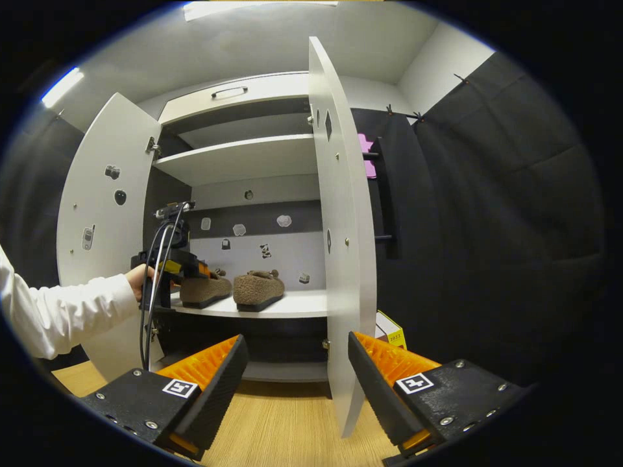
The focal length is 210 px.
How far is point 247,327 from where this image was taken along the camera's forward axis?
704 mm

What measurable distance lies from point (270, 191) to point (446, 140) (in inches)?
35.79

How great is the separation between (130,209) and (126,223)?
43 millimetres

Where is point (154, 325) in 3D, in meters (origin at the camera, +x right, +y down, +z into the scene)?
(-0.457, 0.312, 0.429)

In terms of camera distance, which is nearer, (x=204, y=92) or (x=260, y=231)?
(x=204, y=92)

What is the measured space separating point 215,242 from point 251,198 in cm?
24.2

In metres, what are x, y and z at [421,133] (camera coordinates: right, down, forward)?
(0.645, -0.650, 0.950)

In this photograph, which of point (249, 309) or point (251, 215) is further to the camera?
point (251, 215)

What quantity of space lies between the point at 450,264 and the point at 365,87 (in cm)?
193.1

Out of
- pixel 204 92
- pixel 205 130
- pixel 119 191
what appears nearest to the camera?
pixel 119 191

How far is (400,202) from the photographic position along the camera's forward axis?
34.80 inches

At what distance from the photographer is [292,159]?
2.069ft

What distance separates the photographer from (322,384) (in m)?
0.489

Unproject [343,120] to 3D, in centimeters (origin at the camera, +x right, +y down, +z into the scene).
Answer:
(3.8, -13.9, 19.6)

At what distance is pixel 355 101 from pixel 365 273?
194.1cm

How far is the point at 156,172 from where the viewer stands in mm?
487

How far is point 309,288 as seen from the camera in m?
0.761

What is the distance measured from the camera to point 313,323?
2.352ft

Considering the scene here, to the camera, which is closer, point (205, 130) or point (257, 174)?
point (205, 130)

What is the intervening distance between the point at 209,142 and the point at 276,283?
0.635 metres

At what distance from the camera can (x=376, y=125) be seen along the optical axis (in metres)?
0.962

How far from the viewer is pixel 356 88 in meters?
1.520

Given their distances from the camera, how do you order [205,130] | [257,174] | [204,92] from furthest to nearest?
[257,174] → [205,130] → [204,92]
